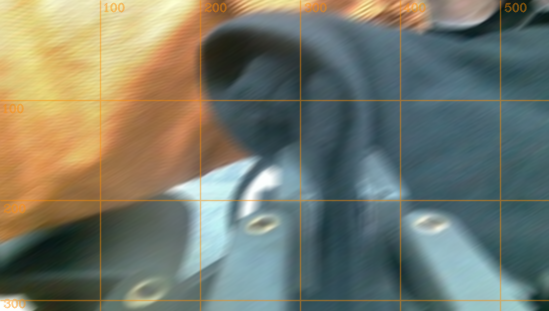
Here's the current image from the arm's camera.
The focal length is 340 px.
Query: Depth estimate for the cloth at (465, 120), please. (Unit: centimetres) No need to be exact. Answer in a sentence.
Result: In camera coordinates, the cloth at (465, 120) has a depth of 13 cm.
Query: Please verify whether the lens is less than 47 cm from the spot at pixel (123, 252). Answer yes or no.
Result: yes
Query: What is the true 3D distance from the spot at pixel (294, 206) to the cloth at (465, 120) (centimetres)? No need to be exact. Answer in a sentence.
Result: Measured point to point, the spot at pixel (294, 206) and the cloth at (465, 120) are 10 cm apart.
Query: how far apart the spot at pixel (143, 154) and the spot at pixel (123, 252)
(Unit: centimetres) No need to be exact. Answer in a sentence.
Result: The Euclidean distance from the spot at pixel (143, 154) to the spot at pixel (123, 252) measures 11 cm.
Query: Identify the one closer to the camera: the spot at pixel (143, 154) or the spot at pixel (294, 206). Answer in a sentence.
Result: Of the two, the spot at pixel (143, 154) and the spot at pixel (294, 206), the one nearest the camera is the spot at pixel (294, 206).
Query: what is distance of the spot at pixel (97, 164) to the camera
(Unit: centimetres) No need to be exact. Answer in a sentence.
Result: The depth of the spot at pixel (97, 164) is 19 cm.
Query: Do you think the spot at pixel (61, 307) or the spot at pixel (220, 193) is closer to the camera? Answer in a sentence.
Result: Between the spot at pixel (61, 307) and the spot at pixel (220, 193), the one that comes first in depth is the spot at pixel (61, 307).
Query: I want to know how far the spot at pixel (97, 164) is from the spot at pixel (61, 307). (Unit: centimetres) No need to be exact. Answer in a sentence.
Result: Measured point to point, the spot at pixel (97, 164) and the spot at pixel (61, 307) are 20 cm apart.
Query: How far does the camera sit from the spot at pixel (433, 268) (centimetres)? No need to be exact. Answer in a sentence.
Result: The spot at pixel (433, 268) has a depth from the camera of 6 cm.
